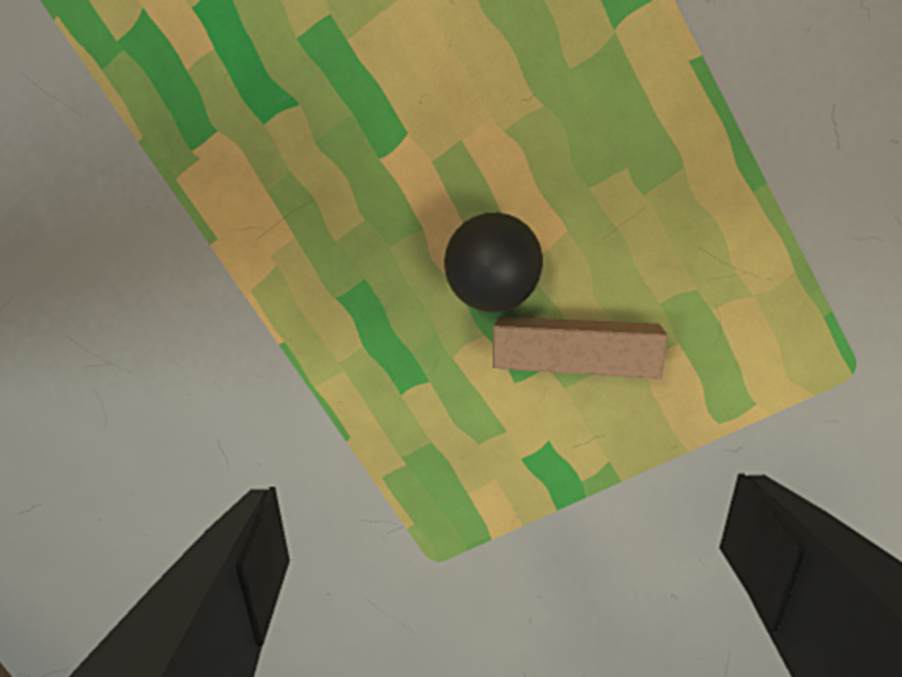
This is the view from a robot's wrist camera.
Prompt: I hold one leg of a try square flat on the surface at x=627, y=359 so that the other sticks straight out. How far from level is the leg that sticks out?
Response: 90°

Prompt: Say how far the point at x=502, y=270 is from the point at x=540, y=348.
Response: 4 centimeters

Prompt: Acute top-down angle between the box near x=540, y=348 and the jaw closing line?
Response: 2°

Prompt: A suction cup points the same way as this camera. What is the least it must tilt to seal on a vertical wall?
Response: 73°

